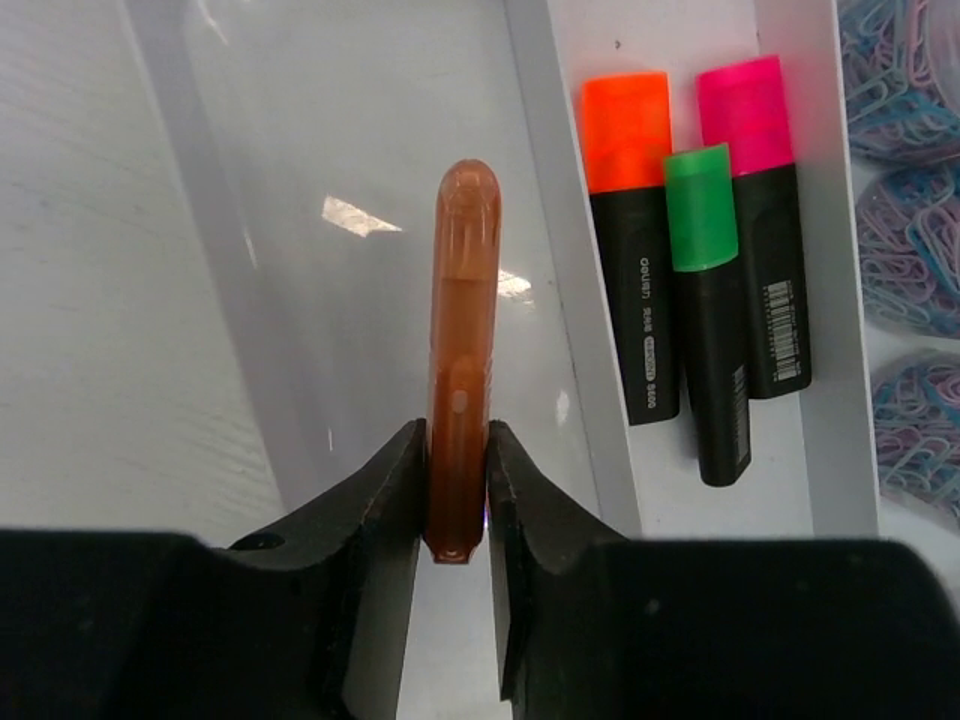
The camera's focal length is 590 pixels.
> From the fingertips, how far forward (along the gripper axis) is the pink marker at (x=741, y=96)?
Along where the gripper points, the separation between its tips and the pink marker at (x=741, y=96) is 3.6 inches.
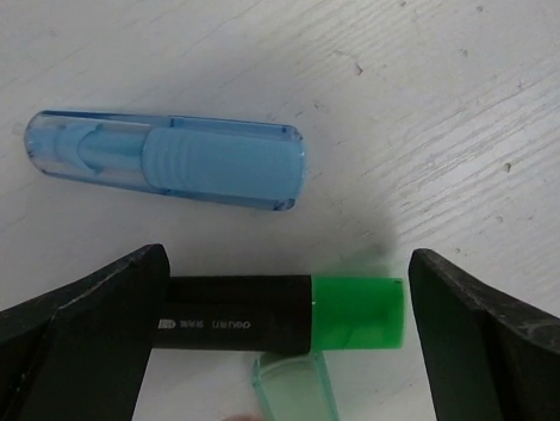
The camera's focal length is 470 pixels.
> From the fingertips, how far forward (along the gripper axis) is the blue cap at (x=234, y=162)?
Along where the gripper points, the separation between its tips and the blue cap at (x=234, y=162) is 0.7 inches.
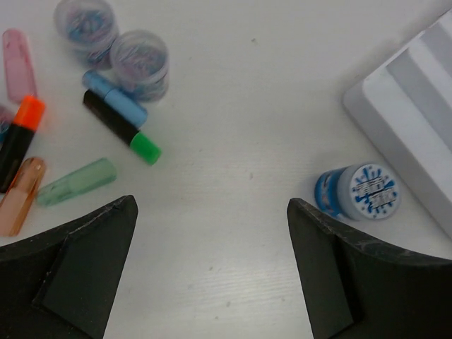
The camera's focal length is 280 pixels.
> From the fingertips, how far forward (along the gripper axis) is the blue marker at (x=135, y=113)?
Along where the gripper points, the separation between its tips and the blue marker at (x=135, y=113) is 6.5 inches.
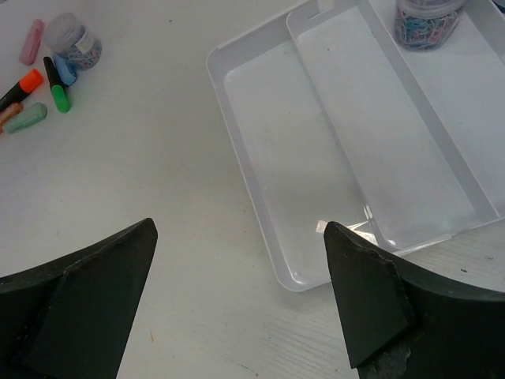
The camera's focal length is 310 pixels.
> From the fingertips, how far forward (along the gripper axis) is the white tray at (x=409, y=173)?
Along where the gripper points, the separation between its tips and the white tray at (x=409, y=173) is 4.3 inches.
